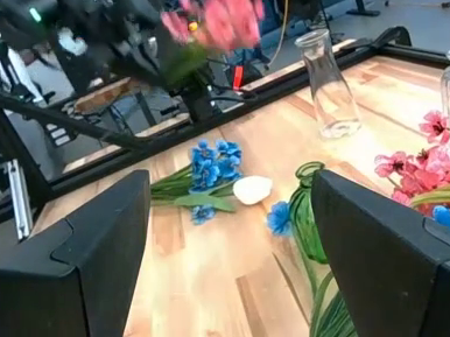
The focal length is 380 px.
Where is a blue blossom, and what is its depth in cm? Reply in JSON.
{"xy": [278, 219], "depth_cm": 35.7}
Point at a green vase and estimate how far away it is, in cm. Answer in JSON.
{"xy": [306, 233], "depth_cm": 31.3}
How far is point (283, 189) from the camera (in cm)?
40.4
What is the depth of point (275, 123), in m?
0.548
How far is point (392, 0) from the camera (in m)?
3.494
